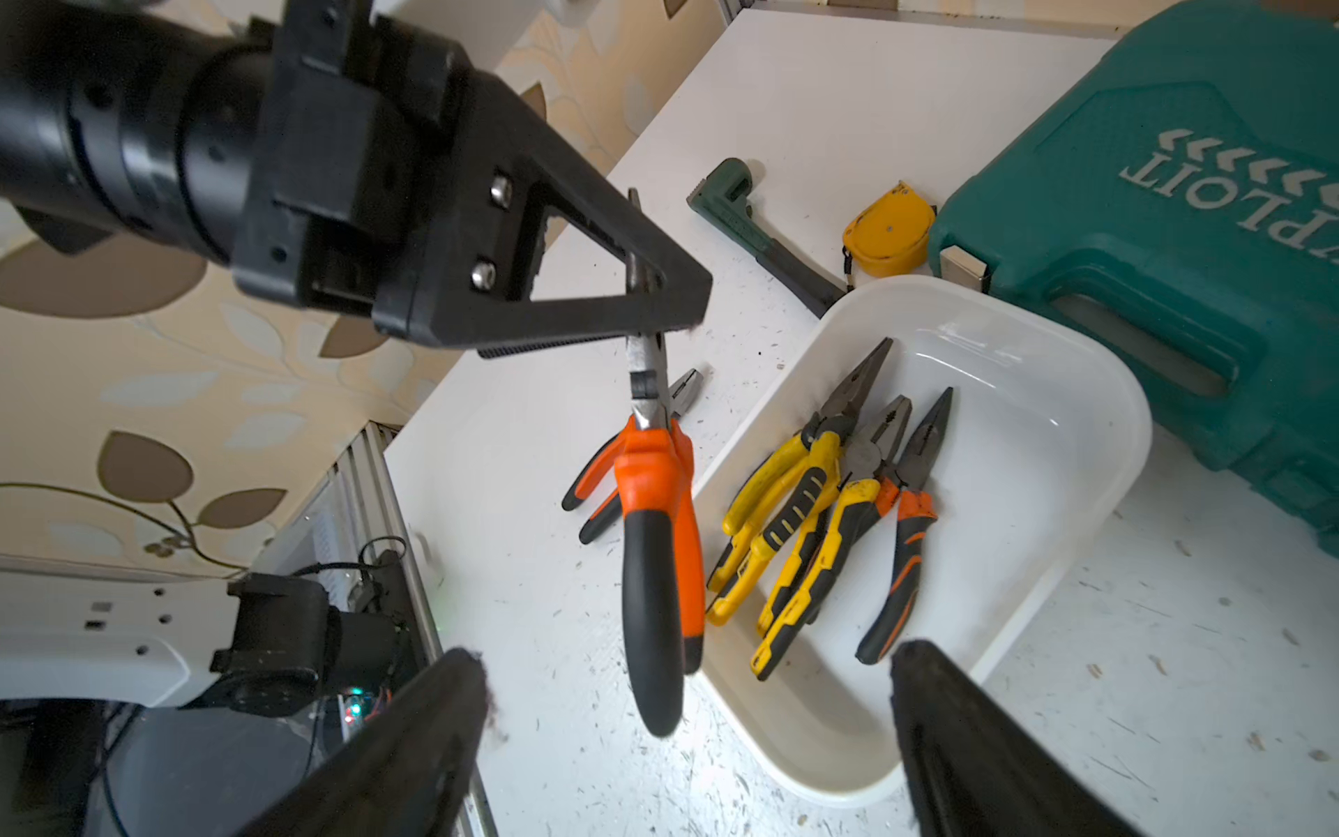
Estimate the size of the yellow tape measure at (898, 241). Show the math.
Actual size ≈ 5.8 cm
Edge pixels: (868, 207), (921, 266)
Size in the image = sqrt((921 - 868)^2 + (266 - 207)^2) = 79 px
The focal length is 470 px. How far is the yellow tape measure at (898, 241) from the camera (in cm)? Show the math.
Distance = focal length * actual size / size in the image = 470 * 5.8 / 79 = 34.5 cm
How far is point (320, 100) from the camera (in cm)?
10.6
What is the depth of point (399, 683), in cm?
42.9
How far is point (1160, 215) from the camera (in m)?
0.233
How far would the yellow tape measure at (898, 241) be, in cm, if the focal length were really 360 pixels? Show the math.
Distance = focal length * actual size / size in the image = 360 * 5.8 / 79 = 26.4 cm
